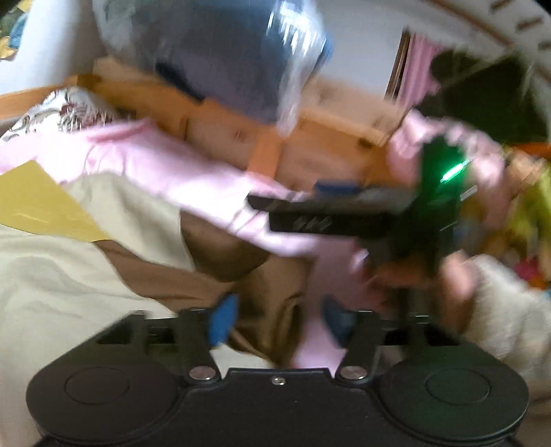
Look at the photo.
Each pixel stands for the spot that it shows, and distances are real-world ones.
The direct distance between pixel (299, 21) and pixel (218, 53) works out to 11 cm.
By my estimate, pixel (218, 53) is 26 cm from the camera.
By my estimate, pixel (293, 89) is 28 cm from the camera.
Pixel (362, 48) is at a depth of 175 cm.
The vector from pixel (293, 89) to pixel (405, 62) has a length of 217 cm.
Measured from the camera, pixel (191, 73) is 29 cm away.
